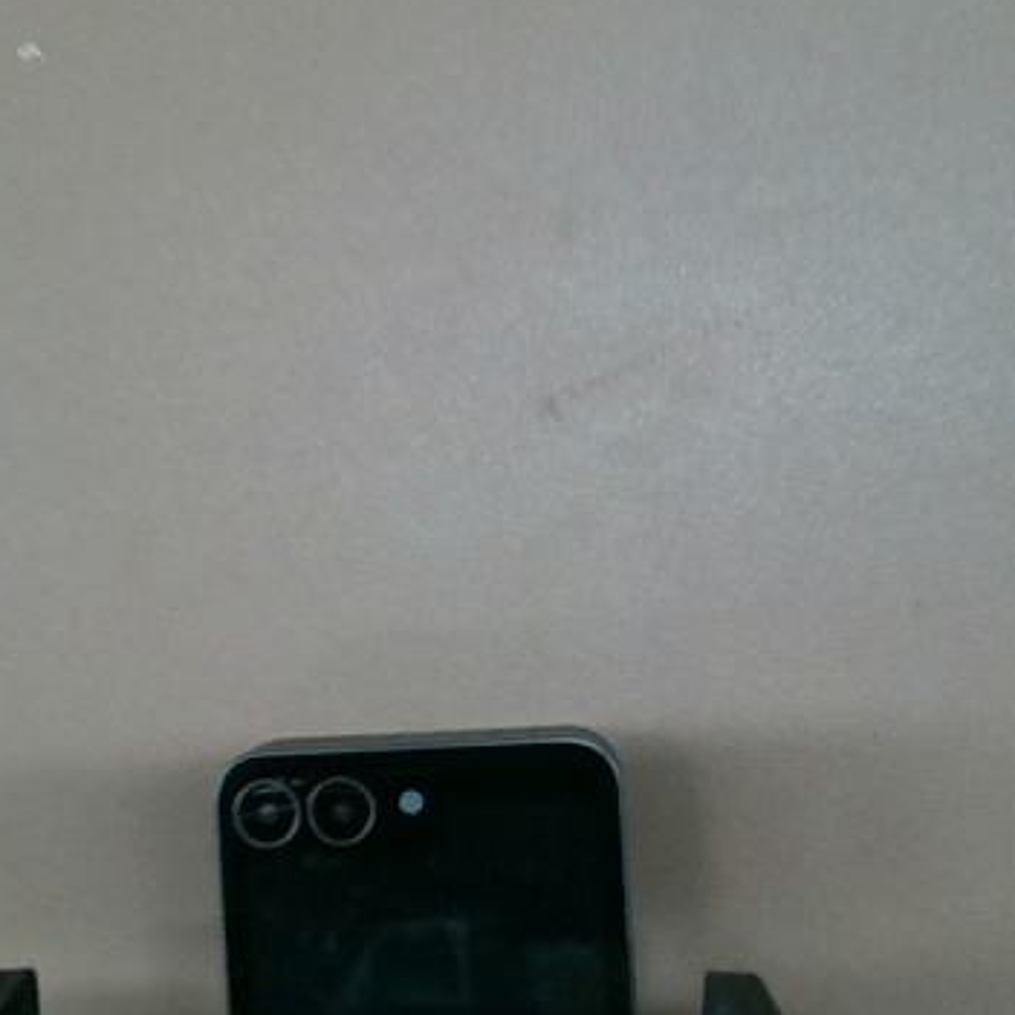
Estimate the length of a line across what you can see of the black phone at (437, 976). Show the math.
Real size ≈ 6.6 cm
Edges: (230, 988), (632, 966)
Size in the image = √((632 - 230)² + (988 - 966)²) = 403 px
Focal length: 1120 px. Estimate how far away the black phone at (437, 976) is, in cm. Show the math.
Distance from the camera = focal length × real size / size in the image = 1120 × 6.6 / 403 = 18.3 cm
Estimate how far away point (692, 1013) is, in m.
0.199
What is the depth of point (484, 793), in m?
0.184
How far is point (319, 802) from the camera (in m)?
0.185
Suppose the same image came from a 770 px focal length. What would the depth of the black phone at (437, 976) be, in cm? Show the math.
Distance from the camera = focal length × real size / size in the image = 770 × 6.6 / 403 = 12.6 cm
